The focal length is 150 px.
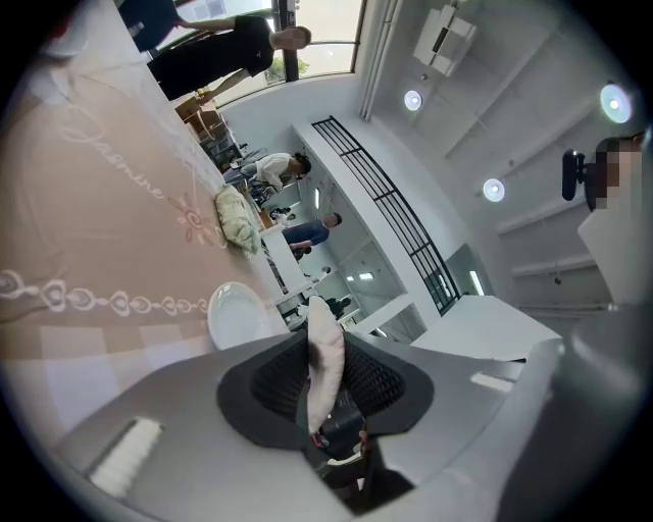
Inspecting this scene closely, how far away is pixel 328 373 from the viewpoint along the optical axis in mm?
94

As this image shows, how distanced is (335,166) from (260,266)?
3463 mm

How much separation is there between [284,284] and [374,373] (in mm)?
666

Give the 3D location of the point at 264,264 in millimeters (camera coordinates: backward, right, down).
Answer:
(-700, -292, 30)

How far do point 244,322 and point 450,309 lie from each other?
13.389ft

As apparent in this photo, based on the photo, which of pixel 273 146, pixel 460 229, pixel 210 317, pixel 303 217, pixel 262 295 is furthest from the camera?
pixel 303 217

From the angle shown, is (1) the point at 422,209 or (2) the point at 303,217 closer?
(1) the point at 422,209

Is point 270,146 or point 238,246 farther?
point 270,146

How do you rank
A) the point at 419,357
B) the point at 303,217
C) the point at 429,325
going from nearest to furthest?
1. the point at 419,357
2. the point at 429,325
3. the point at 303,217

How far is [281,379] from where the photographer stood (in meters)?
0.08

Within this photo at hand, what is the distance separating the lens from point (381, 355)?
0.07 metres

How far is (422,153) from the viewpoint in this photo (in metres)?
3.37

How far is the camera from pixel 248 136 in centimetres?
296.8

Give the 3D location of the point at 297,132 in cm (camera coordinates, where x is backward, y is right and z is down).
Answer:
(-351.0, -80.0, -347.9)

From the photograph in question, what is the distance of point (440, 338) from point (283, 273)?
3.11 meters

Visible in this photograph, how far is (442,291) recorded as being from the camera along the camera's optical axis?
3004 millimetres

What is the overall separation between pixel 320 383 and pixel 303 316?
6.912 ft

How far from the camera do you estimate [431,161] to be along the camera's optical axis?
3.31m

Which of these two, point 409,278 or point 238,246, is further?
point 409,278

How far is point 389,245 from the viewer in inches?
118.46

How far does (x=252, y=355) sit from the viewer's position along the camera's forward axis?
0.233ft

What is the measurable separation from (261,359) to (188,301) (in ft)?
0.43

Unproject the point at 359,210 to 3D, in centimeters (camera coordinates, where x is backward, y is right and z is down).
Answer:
(-313.1, 69.6, -100.7)
